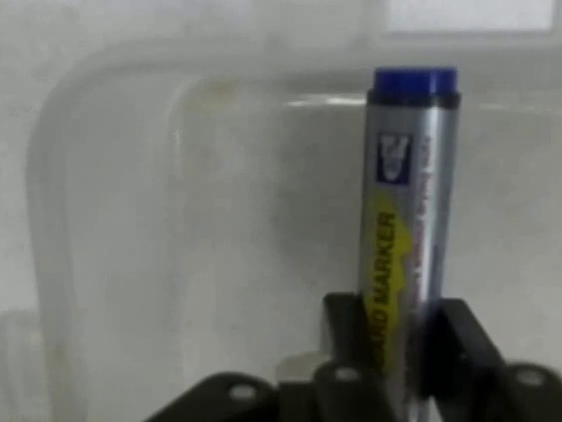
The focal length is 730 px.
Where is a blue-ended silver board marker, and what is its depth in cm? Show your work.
Position in the image: (411, 99)
Endpoints: (360, 245), (443, 252)
Size in pixels = sqrt((443 - 360)^2 + (252 - 245)^2) = 83 px
Actual size ≈ 1.7 cm
Depth = focal length * actual size / size in pixels = 730 * 1.7 / 83 = 15.0 cm
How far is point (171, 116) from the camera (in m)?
0.172
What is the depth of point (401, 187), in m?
0.146
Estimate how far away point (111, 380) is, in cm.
19.5
